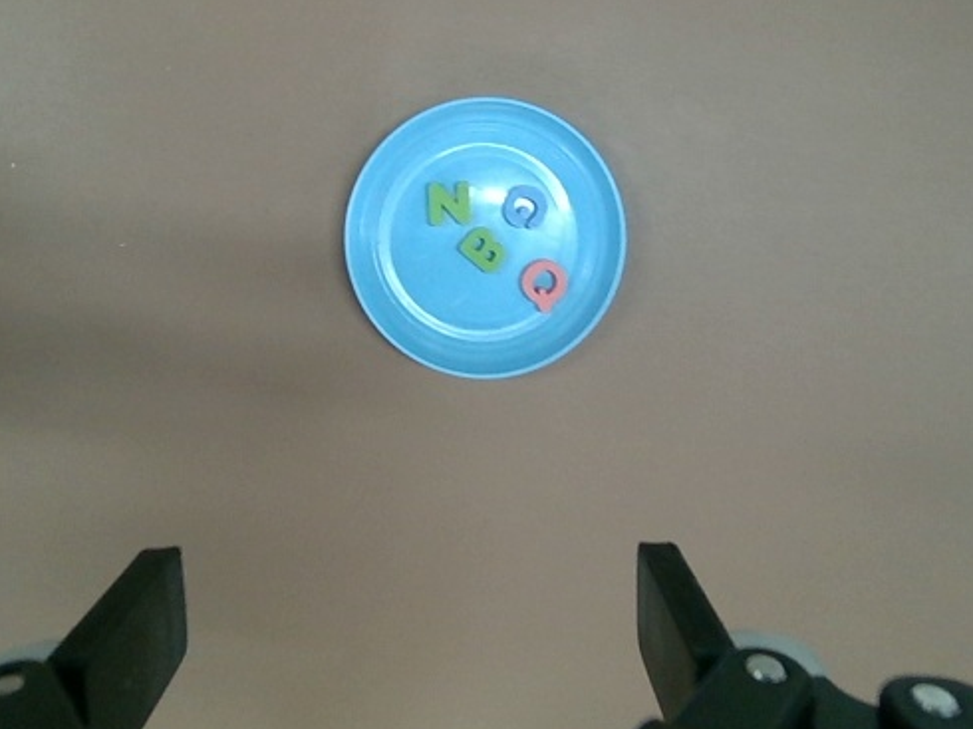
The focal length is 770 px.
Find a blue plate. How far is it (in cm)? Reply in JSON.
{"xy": [485, 213], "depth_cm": 55.9}
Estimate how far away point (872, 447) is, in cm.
59.2
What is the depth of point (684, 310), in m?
0.576
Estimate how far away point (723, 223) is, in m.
0.571
